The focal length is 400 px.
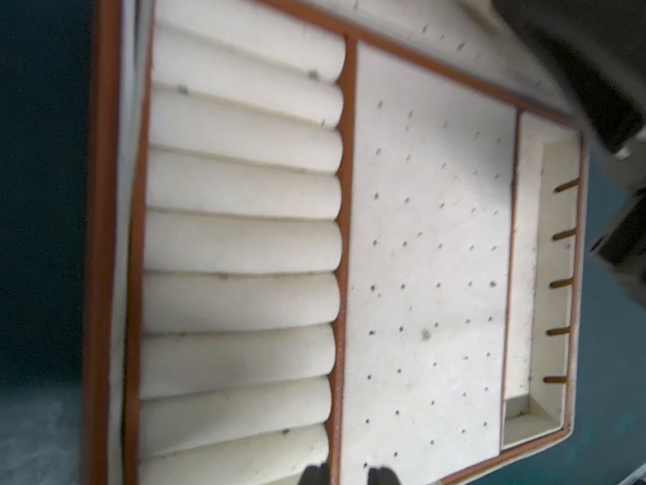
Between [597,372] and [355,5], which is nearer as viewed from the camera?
[355,5]

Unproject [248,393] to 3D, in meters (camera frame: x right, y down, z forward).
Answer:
(-0.020, 0.040, 0.112)

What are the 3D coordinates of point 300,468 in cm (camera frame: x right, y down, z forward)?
(-0.7, 6.5, 12.0)

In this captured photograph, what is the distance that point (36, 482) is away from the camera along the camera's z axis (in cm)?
13.6

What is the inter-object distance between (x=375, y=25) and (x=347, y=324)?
0.091 meters

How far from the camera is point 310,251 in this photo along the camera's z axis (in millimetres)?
121

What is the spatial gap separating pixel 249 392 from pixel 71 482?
83mm

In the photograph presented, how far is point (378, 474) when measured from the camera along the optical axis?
0.278 feet

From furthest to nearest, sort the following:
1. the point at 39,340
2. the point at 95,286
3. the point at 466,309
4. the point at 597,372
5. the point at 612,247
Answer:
the point at 597,372 → the point at 466,309 → the point at 39,340 → the point at 612,247 → the point at 95,286

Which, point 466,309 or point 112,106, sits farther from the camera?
point 466,309

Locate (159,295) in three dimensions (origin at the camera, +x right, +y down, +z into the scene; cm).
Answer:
(-3.9, 1.2, 9.8)

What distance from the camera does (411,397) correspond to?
0.146 meters

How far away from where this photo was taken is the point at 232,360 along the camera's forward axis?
0.354 ft

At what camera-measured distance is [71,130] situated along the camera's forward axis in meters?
0.142

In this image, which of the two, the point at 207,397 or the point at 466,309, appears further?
the point at 466,309

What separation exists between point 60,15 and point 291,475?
156 millimetres

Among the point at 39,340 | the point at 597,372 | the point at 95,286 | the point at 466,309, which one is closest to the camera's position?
the point at 95,286

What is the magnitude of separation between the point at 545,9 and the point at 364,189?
72 mm

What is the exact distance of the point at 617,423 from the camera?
14.42 inches

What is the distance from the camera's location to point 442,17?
5.67 inches

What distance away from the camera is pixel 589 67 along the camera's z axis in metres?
0.116

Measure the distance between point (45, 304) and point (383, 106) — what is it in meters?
0.128
